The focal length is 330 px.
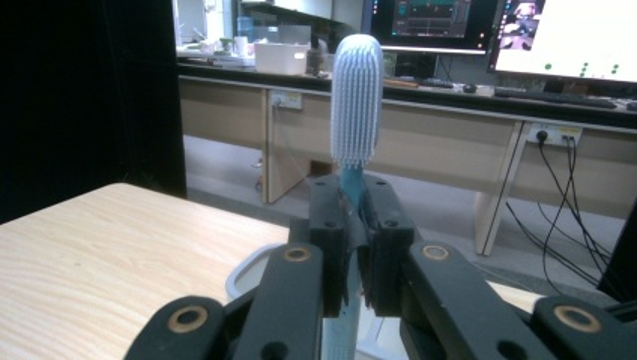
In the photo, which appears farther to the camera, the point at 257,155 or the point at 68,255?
the point at 257,155

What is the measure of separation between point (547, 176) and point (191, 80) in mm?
1792

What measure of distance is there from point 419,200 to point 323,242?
211.0cm

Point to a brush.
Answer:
(356, 105)

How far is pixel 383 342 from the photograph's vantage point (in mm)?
200

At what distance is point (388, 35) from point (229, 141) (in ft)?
3.406

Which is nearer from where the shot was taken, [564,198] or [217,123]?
[564,198]

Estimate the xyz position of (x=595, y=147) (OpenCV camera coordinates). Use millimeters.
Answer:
(1040, -121, 1214)

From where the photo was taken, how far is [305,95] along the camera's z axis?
62.76 inches

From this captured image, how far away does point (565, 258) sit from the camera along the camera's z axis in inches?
61.08

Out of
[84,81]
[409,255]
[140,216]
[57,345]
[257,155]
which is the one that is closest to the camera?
[409,255]

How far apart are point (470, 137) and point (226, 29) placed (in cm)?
423.6

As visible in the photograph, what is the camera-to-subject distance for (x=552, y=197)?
1336mm

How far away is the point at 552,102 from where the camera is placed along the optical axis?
945mm

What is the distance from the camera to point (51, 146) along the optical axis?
121.2cm

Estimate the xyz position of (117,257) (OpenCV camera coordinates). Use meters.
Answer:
(-0.266, 0.103, 0.432)

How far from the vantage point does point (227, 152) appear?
106.17 inches

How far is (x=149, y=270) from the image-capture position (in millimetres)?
411
